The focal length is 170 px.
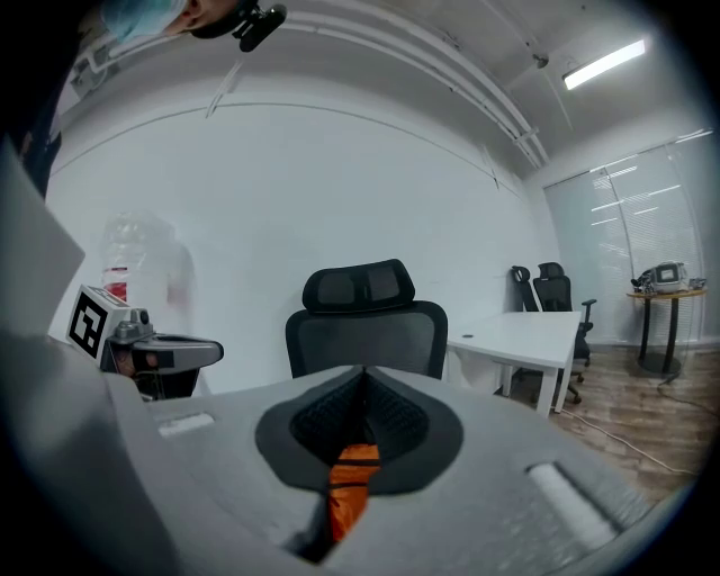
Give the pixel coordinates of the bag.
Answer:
(351, 488)

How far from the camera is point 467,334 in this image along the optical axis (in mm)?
861

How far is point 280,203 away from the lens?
0.65 meters

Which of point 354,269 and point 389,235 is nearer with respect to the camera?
point 354,269

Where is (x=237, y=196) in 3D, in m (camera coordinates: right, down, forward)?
(-0.519, -0.370, 0.577)

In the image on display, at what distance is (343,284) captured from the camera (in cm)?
59.1

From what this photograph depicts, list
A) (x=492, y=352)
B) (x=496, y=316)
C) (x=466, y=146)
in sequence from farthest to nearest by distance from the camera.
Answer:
(x=466, y=146), (x=496, y=316), (x=492, y=352)

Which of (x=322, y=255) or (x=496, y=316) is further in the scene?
(x=496, y=316)

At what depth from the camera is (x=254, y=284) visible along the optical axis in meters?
0.59

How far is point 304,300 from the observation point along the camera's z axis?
549mm

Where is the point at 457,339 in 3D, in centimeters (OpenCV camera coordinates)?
(51.2, 29.4, 81.9)

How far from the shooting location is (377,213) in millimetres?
820

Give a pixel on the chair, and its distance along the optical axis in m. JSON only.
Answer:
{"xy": [366, 327], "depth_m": 0.532}

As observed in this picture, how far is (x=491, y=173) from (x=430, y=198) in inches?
52.16

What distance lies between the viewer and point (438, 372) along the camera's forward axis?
434 millimetres

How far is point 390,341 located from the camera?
0.50 m

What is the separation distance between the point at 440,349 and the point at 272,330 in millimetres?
587

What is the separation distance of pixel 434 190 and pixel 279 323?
1.19m

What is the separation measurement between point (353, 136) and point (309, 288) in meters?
0.93
